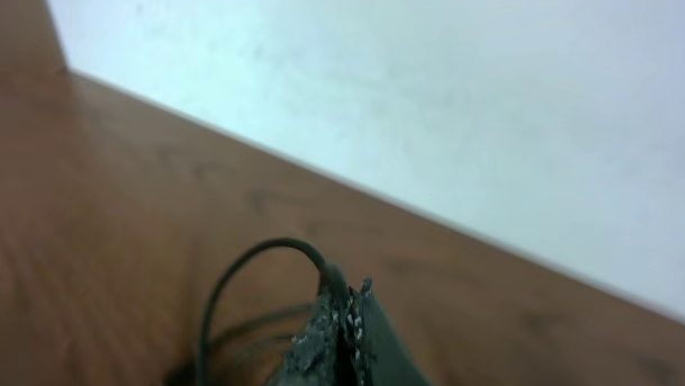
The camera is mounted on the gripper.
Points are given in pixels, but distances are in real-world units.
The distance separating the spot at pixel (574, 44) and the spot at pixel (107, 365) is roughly 17.8 inches.
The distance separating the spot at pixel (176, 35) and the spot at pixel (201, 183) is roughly 11.2 inches.
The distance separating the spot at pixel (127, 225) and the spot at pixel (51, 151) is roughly 9.6 inches.
